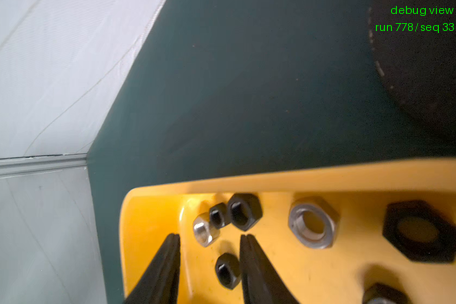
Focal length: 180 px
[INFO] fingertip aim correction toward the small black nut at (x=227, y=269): right 0.7 inches, down 2.4 inches
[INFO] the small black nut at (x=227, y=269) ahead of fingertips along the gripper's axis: 1.0 inches
